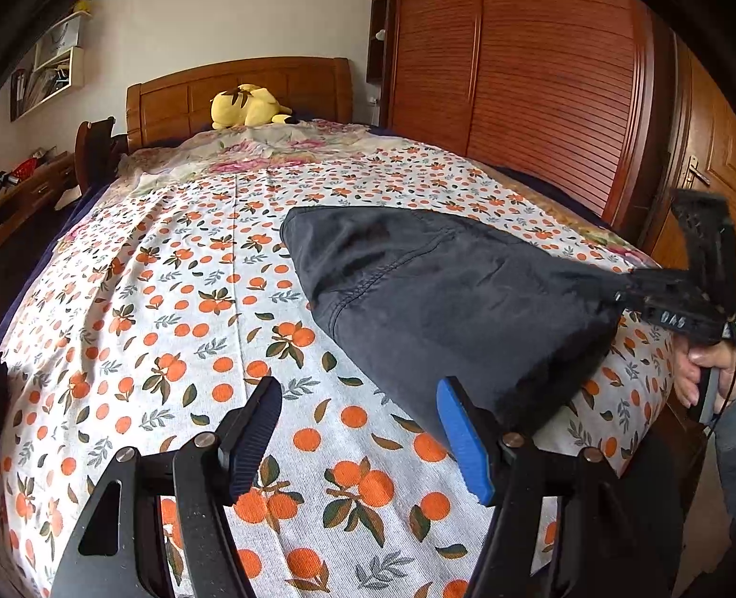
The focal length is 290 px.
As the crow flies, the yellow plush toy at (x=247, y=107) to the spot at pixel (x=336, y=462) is 165 centimetres.
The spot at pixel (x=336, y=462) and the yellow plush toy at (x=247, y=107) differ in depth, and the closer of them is the spot at pixel (x=336, y=462).
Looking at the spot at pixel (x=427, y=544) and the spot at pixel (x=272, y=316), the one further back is the spot at pixel (x=272, y=316).
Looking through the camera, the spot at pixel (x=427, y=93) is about 115 centimetres away.
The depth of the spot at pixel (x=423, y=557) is 12 centimetres.
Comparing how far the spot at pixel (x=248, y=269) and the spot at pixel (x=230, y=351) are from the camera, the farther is the spot at pixel (x=248, y=269).
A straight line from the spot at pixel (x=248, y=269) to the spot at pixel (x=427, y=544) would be 36 centimetres long.
